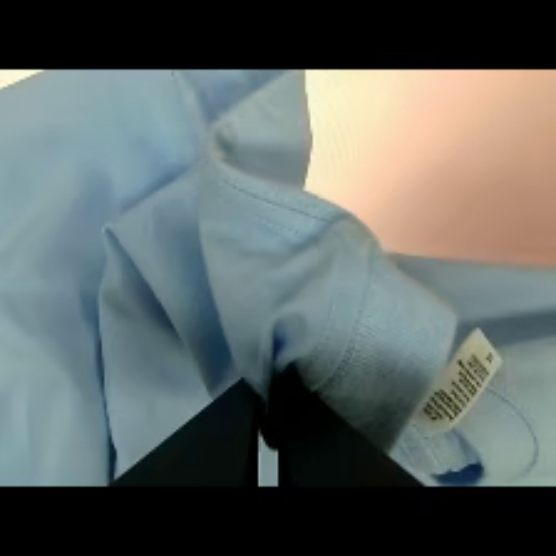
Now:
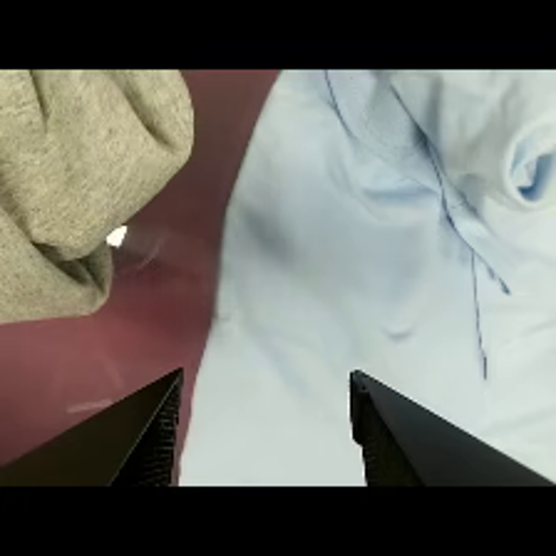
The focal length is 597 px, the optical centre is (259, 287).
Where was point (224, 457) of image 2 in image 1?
out of view
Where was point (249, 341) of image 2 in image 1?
out of view
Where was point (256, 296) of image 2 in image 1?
out of view
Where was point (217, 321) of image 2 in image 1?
out of view
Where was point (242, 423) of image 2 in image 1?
out of view
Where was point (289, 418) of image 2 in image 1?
out of view
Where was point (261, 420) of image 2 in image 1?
out of view
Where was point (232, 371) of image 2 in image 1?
out of view
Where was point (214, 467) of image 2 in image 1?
out of view
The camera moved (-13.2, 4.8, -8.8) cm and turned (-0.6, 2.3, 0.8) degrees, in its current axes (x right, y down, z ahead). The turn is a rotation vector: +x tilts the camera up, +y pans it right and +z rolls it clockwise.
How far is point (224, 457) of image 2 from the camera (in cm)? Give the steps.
Match in image 1: out of view, so can't triangulate
Depth ≈ 31.7 cm
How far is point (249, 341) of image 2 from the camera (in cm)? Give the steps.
Match in image 1: out of view, so can't triangulate
Depth ≈ 29.8 cm
